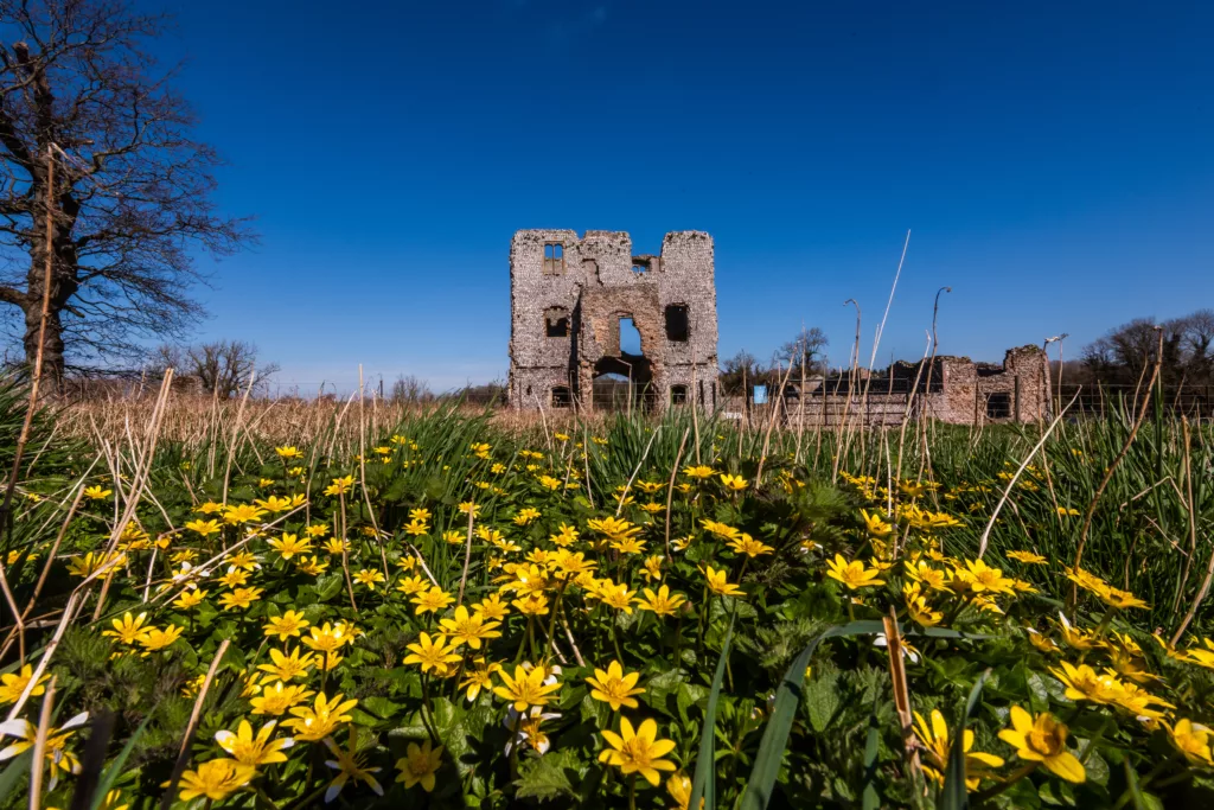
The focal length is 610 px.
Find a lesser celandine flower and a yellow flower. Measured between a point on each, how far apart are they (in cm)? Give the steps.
Lesser celandine flower: pixel (943, 750), depth ≈ 23.5 cm
Yellow flower: pixel (1043, 744), depth ≈ 23.0 cm
Gap in the image plane ≈ 3.5 cm
Depth gap = 23.5 - 23.0 = 0.5 cm
Straight-line distance = sqrt(gap in the image plane^2 + depth gap^2) = sqrt(3.5^2 + 0.5^2) = 3.5 cm
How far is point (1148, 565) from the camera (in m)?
0.340
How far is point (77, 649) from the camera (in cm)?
26.0
